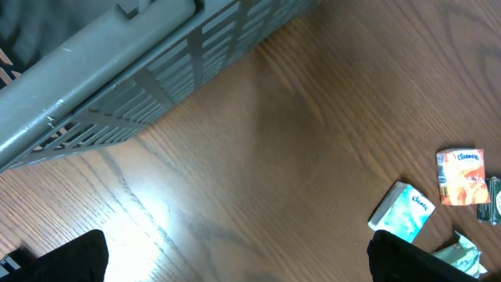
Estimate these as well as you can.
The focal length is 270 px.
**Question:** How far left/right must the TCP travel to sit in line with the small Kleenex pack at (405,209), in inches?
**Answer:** Right: 8.6 in

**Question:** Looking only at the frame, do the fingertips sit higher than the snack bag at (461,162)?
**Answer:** No

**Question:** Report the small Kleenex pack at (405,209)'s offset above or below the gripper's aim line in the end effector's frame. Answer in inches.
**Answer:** Down: 5.9 in

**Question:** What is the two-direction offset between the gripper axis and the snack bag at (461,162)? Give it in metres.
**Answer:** Right: 0.297 m and down: 0.097 m

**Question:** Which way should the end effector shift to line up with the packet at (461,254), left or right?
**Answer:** Right

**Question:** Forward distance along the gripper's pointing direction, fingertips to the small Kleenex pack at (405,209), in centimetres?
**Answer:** 20.8 cm

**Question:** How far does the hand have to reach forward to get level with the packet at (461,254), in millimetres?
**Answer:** 189 mm

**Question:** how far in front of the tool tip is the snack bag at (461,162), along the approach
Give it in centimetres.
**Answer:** 24.1 cm

